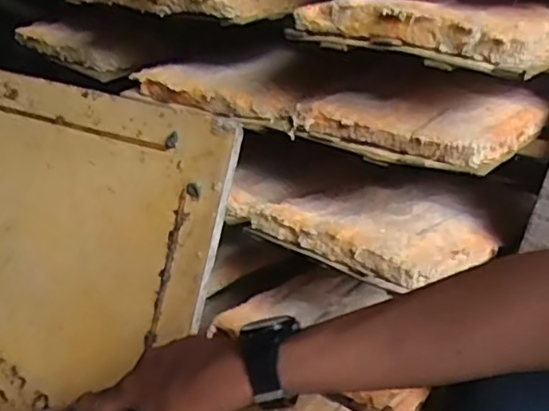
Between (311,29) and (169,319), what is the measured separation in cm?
36.9

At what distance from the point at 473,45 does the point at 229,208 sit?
0.344m

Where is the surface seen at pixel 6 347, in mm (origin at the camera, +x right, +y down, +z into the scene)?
(-366, 194, 846)

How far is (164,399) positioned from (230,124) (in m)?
0.357

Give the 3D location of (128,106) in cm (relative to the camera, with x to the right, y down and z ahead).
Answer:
(-18.1, -12.2, 77.0)

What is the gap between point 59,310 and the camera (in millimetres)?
808

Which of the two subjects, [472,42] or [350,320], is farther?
[472,42]

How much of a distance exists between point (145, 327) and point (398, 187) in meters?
0.372

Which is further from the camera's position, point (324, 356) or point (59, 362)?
point (59, 362)

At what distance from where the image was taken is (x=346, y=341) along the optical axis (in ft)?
1.216

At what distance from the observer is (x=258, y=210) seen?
67.0 cm

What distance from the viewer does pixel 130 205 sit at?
0.758m

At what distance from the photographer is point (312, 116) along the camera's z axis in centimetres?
62.4

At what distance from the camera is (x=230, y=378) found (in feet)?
1.306

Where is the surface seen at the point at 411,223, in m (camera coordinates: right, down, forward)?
(0.153, 0.020, 0.689)

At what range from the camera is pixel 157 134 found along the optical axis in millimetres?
747

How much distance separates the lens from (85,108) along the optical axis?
2.614 ft

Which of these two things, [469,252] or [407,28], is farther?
[469,252]

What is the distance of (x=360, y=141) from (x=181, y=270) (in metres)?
0.264

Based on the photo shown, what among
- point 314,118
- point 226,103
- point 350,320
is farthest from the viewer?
point 226,103

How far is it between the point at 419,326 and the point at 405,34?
0.917 ft

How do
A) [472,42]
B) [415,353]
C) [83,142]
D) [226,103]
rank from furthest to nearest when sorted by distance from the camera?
[83,142]
[226,103]
[472,42]
[415,353]

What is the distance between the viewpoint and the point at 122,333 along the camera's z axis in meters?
0.774
